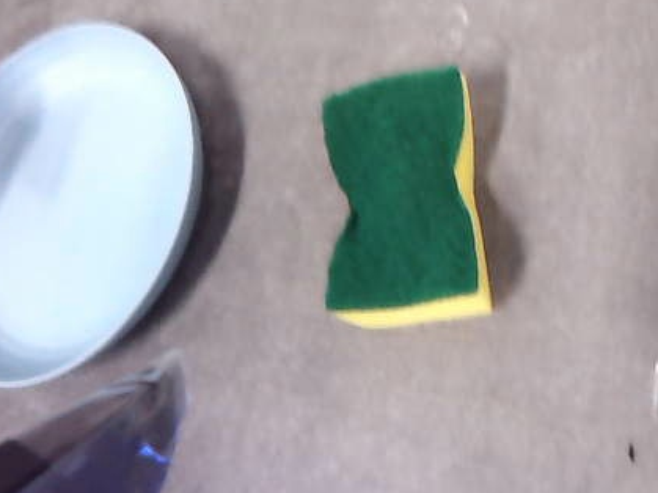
For the fingers to line up with the plate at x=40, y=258, the hand should shift 0.212 m left.
Measured at the fingertips, my distance to the sponge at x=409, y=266 is 0.145 m.
The gripper's remaining advance to be level with the plate is 0.249 m.
